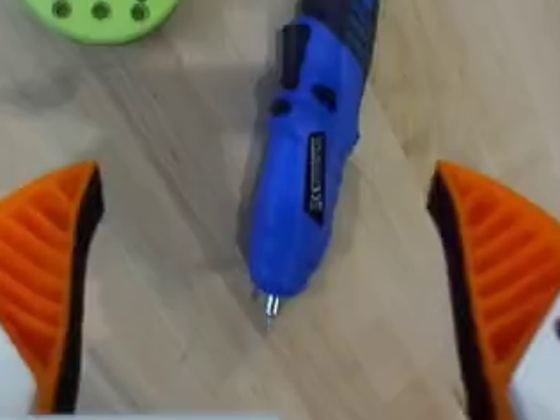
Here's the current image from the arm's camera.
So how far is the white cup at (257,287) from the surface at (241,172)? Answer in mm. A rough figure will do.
I'd need a view that shows the white cup, and this one doesn't.
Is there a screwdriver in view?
Yep.
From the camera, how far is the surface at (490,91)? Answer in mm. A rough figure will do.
414 mm.
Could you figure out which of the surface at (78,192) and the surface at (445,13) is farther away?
The surface at (445,13).
